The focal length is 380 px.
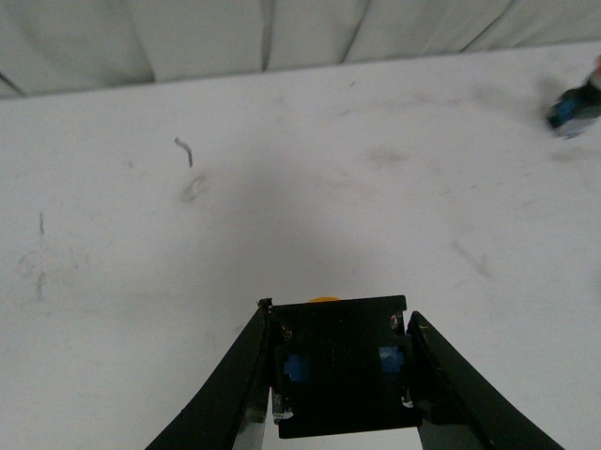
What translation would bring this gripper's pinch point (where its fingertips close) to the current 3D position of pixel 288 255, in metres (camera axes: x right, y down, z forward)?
(-0.018, -0.002, 0.194)

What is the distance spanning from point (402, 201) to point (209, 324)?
0.189 metres

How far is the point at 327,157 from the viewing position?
1.120ft

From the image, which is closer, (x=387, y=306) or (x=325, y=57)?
(x=387, y=306)

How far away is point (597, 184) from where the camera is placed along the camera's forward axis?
35.2 centimetres

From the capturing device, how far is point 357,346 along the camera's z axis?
8.5 cm

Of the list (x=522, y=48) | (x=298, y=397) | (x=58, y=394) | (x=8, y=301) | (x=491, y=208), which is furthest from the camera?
(x=522, y=48)

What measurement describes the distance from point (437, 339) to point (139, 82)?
1.222 ft

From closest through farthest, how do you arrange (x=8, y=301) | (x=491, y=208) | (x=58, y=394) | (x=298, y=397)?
(x=298, y=397) < (x=58, y=394) < (x=8, y=301) < (x=491, y=208)

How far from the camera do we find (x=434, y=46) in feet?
1.289

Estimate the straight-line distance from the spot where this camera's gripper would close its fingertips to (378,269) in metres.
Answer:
0.202

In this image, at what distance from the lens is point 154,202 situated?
12.12 inches

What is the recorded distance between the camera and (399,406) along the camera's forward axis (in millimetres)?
82

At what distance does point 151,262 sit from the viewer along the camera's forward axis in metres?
0.285

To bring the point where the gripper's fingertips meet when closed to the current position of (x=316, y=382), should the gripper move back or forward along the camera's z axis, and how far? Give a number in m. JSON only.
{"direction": "back", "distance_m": 0.018}

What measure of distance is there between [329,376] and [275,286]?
0.202 metres

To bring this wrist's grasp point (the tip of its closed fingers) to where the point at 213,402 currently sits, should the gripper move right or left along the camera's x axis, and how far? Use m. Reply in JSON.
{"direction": "left", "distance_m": 0.024}

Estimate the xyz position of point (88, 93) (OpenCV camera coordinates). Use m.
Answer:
(-0.202, -0.131, 0.354)

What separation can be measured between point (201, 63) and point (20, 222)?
205 millimetres

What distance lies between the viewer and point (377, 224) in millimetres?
314

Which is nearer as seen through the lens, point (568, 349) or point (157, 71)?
point (568, 349)

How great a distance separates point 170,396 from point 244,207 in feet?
0.491

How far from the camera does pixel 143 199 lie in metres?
0.308

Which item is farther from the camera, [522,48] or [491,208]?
[522,48]

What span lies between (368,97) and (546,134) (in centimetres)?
18.3

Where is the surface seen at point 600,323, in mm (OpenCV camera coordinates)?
(236, 74, 292)

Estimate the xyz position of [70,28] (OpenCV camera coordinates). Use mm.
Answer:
(-179, -158, 290)
